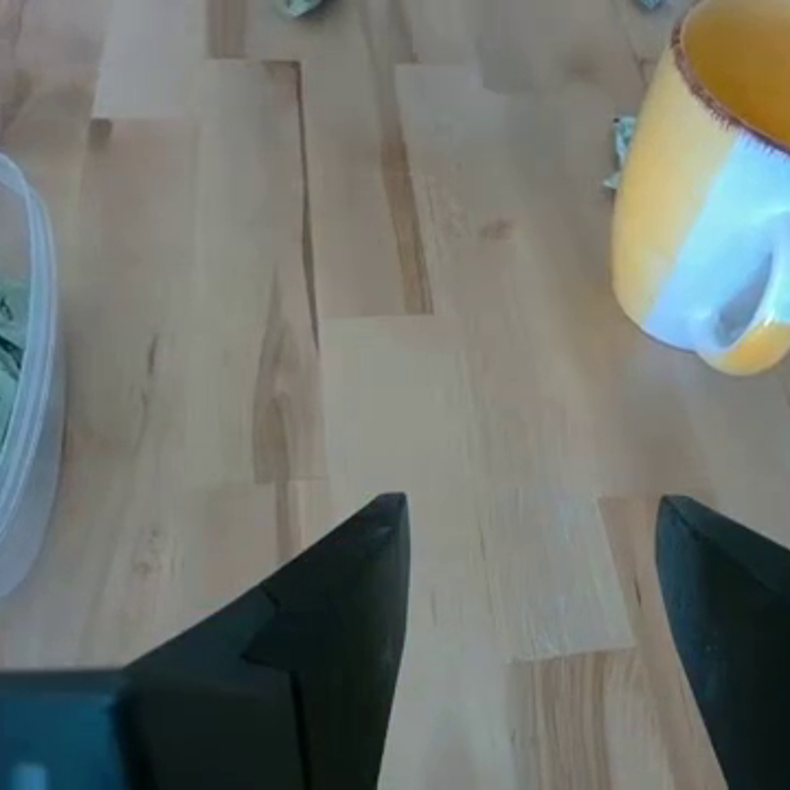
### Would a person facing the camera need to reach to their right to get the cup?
no

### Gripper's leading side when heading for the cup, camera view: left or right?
right

